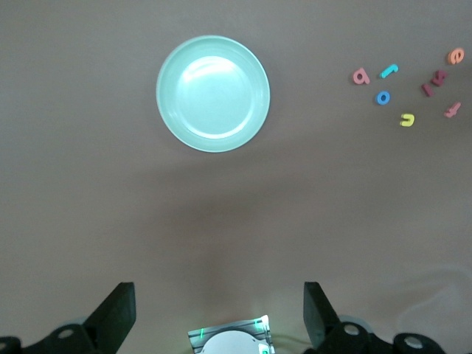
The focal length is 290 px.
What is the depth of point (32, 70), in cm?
48.8
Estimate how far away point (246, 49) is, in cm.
48.2
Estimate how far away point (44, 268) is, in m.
0.600
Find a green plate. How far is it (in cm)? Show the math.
Pixel: (214, 91)
Edge pixels: (213, 35), (213, 151)
Size in the image = 151 - 35 = 116 px
True size: about 19.7 cm
Distance = focal length * true size / size in the image = 290 * 19.7 / 116 = 49.2 cm
